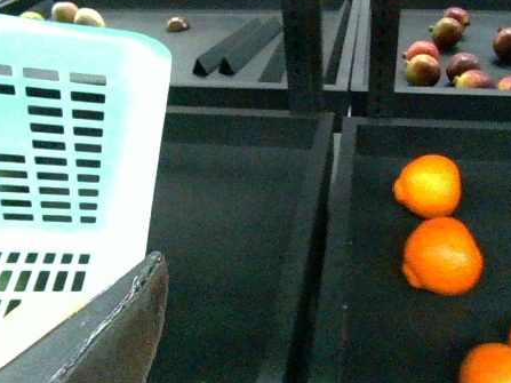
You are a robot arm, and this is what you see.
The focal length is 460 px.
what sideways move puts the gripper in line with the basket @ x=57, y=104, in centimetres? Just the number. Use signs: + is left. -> 20.2
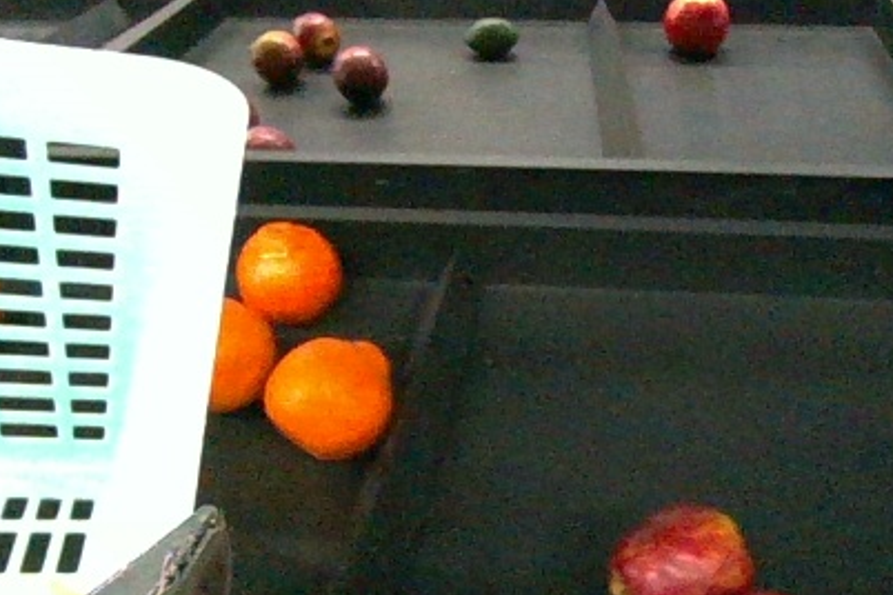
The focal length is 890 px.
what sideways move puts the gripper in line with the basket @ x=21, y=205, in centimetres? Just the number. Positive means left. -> 20.0
